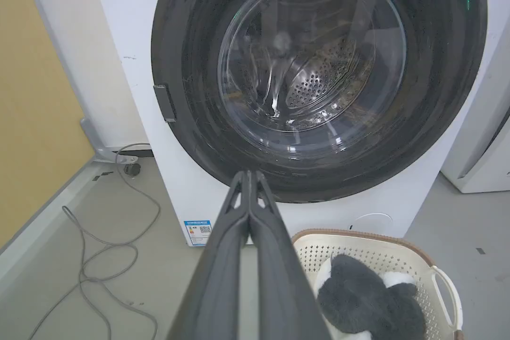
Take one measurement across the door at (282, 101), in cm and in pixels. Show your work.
True size ≈ 48.5 cm
Endpoints: (157, 101), (463, 101)
Size in the image = 463 - 157 = 306 px
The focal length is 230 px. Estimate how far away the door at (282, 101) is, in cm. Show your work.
Distance from the camera = focal length × true size / size in the image = 230 × 48.5 / 306 = 36.5 cm
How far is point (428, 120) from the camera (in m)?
0.373
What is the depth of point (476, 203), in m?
0.742
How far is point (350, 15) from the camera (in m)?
0.349
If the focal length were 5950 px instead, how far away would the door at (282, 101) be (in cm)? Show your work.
Distance from the camera = focal length × true size / size in the image = 5950 × 48.5 / 306 = 943.1 cm
